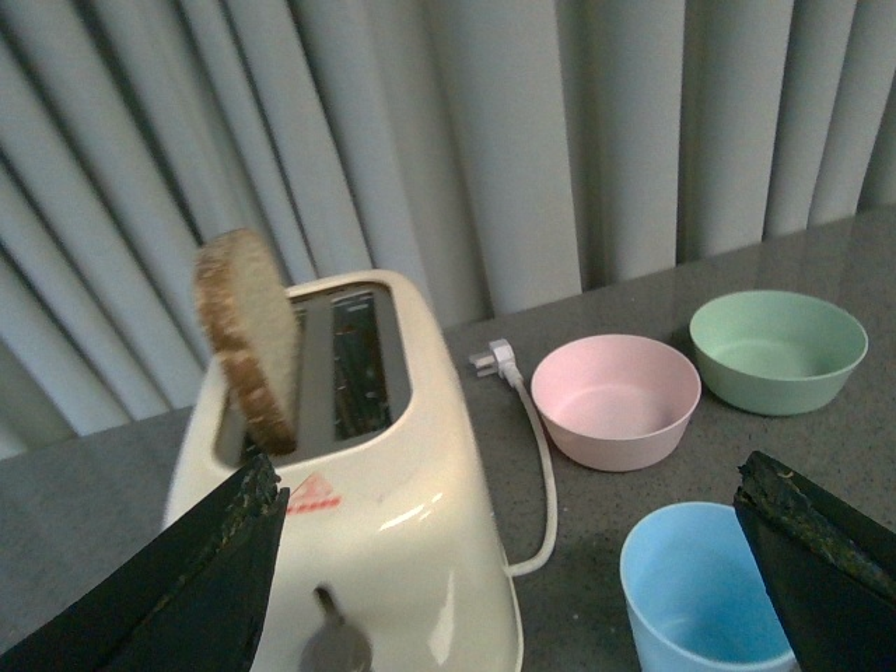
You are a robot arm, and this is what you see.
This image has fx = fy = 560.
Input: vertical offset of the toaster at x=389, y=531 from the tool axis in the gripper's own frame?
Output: The up/down offset of the toaster at x=389, y=531 from the tool axis, in the end effector's frame, is 83mm down.
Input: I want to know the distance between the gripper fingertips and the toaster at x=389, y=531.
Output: The toaster at x=389, y=531 is located 104mm from the end effector's fingertips.
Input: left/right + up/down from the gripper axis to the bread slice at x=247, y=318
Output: Aligning the claw with the bread slice at x=247, y=318 in gripper coordinates takes 98mm left and 45mm down.
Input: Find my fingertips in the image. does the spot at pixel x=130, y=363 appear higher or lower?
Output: In the image, the spot at pixel x=130, y=363 appears higher than the fingertips.
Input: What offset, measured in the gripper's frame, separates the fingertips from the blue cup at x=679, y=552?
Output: In the end effector's own frame, reaching the blue cup at x=679, y=552 takes a move of 106mm right, 157mm down and 109mm forward.
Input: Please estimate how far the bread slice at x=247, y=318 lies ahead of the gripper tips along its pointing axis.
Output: The remaining forward travel before the fingers are even with the bread slice at x=247, y=318 is 143mm.
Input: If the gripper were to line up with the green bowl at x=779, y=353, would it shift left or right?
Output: With respect to the fingers, the green bowl at x=779, y=353 is located on the right.
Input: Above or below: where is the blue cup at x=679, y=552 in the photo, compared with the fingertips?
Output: In the photo, the blue cup at x=679, y=552 is below the fingertips.
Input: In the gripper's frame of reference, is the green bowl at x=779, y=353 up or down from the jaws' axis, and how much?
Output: In the tool frame, the vertical correction needed to align with the green bowl at x=779, y=353 is 164mm down.
